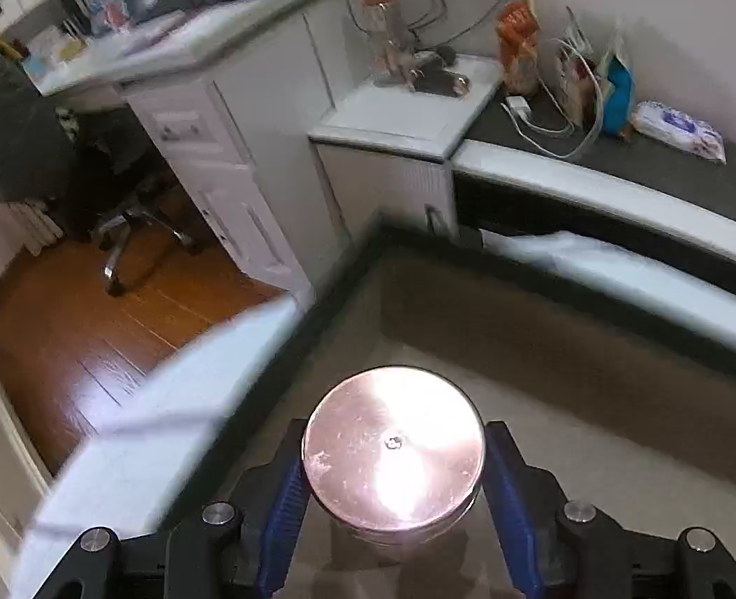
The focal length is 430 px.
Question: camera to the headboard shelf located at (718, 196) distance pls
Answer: 555 mm

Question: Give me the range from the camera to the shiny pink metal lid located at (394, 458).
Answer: 93 mm

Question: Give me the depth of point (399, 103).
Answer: 805 mm

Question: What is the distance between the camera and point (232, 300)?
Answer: 1197 mm

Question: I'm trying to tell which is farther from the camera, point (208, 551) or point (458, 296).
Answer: Point (458, 296)

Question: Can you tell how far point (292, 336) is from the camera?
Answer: 131 mm

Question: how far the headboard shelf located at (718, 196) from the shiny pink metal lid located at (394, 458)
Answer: 793 mm

